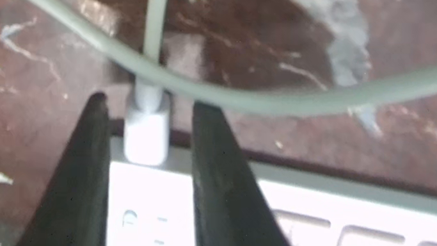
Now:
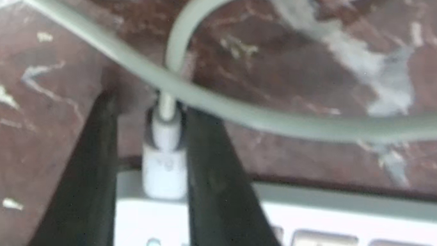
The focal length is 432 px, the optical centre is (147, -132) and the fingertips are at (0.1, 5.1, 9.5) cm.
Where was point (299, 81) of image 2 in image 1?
[255, 23]
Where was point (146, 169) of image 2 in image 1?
[128, 133]
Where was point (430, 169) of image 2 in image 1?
[401, 115]
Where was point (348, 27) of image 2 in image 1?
out of view
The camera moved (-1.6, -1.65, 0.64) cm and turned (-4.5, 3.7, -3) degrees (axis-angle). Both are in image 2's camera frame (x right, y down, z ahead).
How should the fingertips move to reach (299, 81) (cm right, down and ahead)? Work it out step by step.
Match in image 1: (255, 23)
Lens distortion: small
Without the rotation = (255, 23) rotated by (4.5, -3.7, 3) degrees = (216, -12)
Disparity in y = -12 - 81 = -93 px
Pixels from centre = -12 - (-132) = 120 px
Depth = (focal length * move down - pixels from centre * move ahead) / disparity = (432 * (-1.65) - 120 * 0.64) / (-93) = (-712.8 - 76.8) / (-93) = -789.6 / (-93) = 8.5 cm
Right of the camera ~ 3.0 cm
Down from the camera ~ 3.9 cm
From the fingertips = (right, down, depth) - fingertips = (3.0, 3.9, 8.5) - (0.1, 5.1, 9.5) = (2.9, -1.2, -1.0) cm
Is that point where the fingertips would close? maybe
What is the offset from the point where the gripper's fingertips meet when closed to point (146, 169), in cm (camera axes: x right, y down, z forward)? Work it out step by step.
Match in image 1: (128, 133)
Lens distortion: small
Without the rotation = (128, 133) rotated by (4.5, -3.7, 3) degrees = (89, 88)
Disparity in y = 88 - 169 = -81 px
Pixels from centre = 88 - (-132) = 220 px
Depth = (focal length * move down - pixels from centre * move ahead) / disparity = (432 * (-1.65) - 220 * 0.64) / (-81) = (-712.8 - 140.8) / (-81) = -853.6 / (-81) = 10.5 cm
Right of the camera ~ 0.0 cm
Down from the camera ~ 6.8 cm
From the fingertips = (right, down, depth) - fingertips = (0.0, 6.8, 10.5) - (0.1, 5.1, 9.5) = (-0.1, 1.7, 1.0) cm
Is that point where the fingertips would close? no
